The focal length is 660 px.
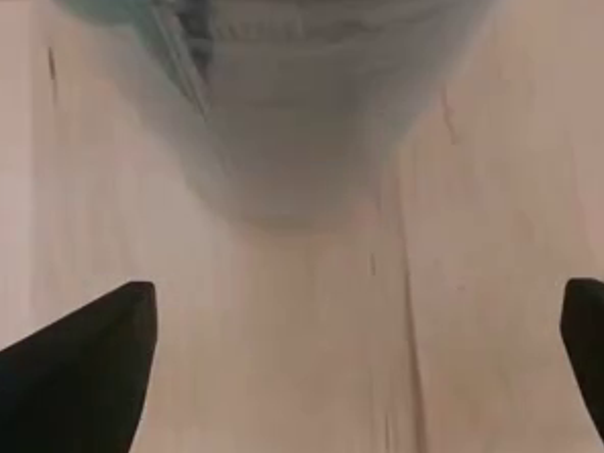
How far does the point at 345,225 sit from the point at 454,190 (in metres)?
0.03

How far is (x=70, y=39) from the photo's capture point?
171 mm

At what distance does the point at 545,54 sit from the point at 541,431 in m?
0.10

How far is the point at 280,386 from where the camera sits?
6.34 inches

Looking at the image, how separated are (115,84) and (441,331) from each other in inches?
4.05

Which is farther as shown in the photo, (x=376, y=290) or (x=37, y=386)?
(x=376, y=290)

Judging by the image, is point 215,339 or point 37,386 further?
point 215,339

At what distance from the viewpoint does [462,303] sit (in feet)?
0.54

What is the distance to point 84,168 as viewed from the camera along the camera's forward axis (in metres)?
0.17

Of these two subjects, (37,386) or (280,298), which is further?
(280,298)

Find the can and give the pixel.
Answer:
(268, 3)

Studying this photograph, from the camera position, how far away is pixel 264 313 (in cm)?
16.3

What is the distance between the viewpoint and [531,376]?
163 mm

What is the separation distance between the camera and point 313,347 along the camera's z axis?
162mm

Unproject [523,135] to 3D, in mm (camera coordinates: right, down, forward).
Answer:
(57, -24, 170)

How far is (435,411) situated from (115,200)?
0.09 m

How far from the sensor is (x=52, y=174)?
166 mm

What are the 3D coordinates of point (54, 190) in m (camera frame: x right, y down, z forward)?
(-0.062, -0.009, 0.166)
